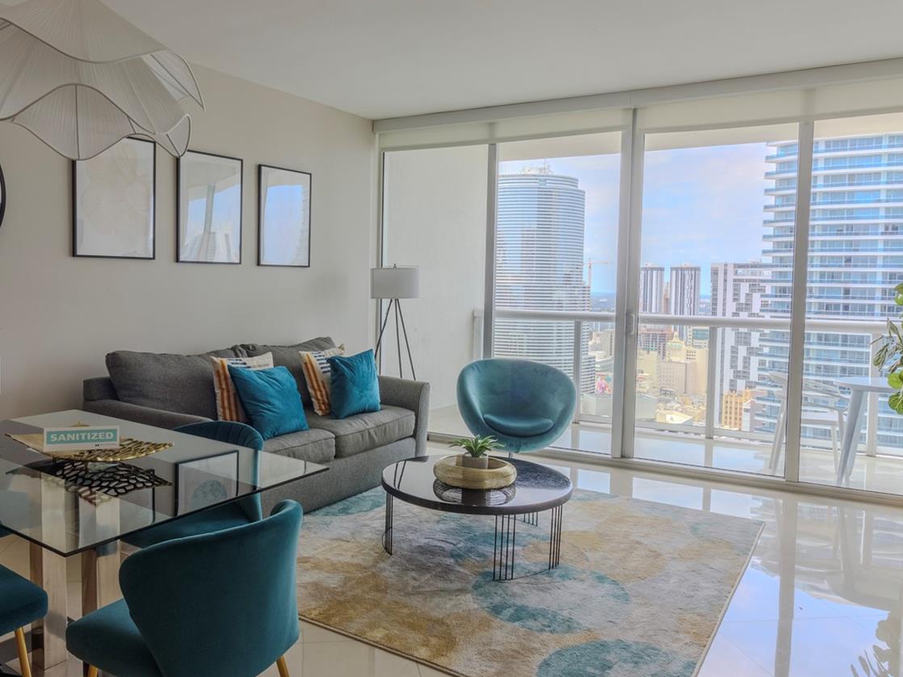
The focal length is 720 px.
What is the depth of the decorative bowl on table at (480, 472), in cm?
334.0
